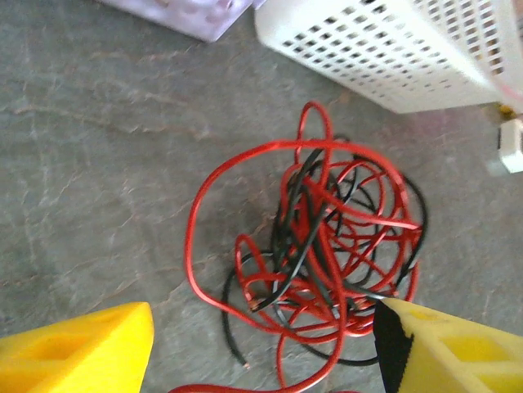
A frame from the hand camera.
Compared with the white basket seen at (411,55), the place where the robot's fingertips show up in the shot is lower.
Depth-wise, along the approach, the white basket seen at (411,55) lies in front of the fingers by 170 mm.
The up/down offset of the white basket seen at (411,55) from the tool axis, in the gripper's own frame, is 64 mm up.
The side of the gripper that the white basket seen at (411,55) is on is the right.
